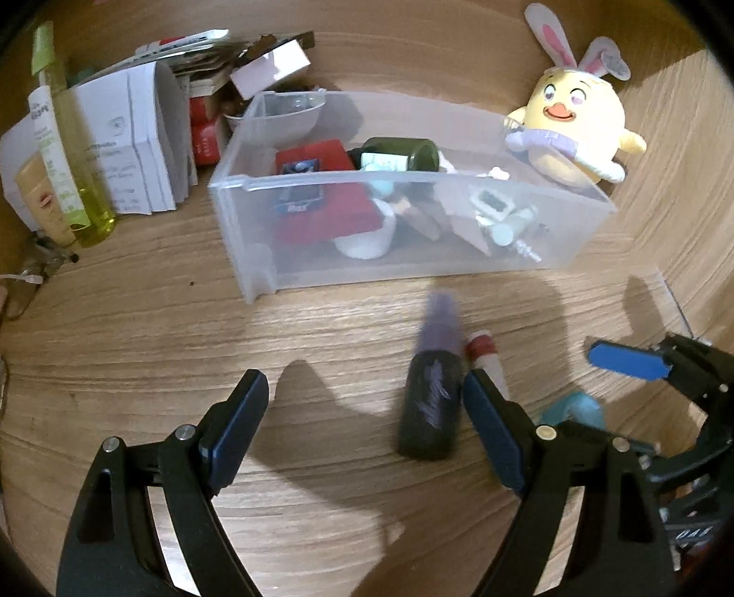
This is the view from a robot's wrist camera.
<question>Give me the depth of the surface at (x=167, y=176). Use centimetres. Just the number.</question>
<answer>17.2</answer>
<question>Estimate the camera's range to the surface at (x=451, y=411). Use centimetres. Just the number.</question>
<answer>11.1</answer>
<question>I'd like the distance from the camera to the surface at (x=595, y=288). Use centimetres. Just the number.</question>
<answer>20.0</answer>
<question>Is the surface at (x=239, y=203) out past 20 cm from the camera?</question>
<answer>no</answer>
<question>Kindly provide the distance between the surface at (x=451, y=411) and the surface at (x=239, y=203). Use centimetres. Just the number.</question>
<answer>12.1</answer>
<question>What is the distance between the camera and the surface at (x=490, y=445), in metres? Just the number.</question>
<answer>0.081</answer>
